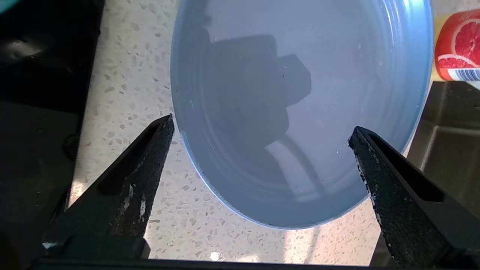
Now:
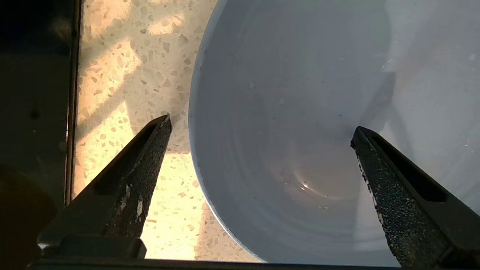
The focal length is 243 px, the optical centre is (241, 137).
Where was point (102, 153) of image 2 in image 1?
[108, 153]
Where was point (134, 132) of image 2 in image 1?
[143, 127]
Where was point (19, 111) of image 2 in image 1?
[20, 109]
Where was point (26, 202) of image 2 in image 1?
[9, 219]
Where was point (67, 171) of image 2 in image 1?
[68, 174]
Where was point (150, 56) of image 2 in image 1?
[162, 58]
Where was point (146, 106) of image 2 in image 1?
[156, 103]
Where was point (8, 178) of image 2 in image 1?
out of view
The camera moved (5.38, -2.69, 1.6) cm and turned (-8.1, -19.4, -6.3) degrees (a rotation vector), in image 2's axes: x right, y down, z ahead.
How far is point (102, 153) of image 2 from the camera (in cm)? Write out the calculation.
Match in image 1: (108, 153)
Lens distortion: small
Corrected for the turn = (108, 153) rotated by (8.1, 19.4, 6.3) degrees = (202, 110)
Disparity in x = 202 - 102 = 100 px
Pixels from centre = 202 - 241 = -39 px
Depth = (focal length * move right - pixels from centre * move ahead) / disparity = (243 * 5.38 - (-39) * 1.6) / 100 = (1307.34 - (-62.4)) / 100 = 1369.74 / 100 = 13.7 cm
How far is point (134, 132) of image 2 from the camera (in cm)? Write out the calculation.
Match in image 1: (143, 127)
Lens distortion: small
Corrected for the turn = (143, 127) rotated by (8.1, 19.4, 6.3) degrees = (233, 88)
Disparity in x = 233 - 134 = 99 px
Pixels from centre = 233 - 241 = -8 px
Depth = (focal length * move right - pixels from centre * move ahead) / disparity = (243 * 5.38 - (-8) * 1.6) / 99 = (1307.34 - (-12.8)) / 99 = 1320.14 / 99 = 13.3 cm
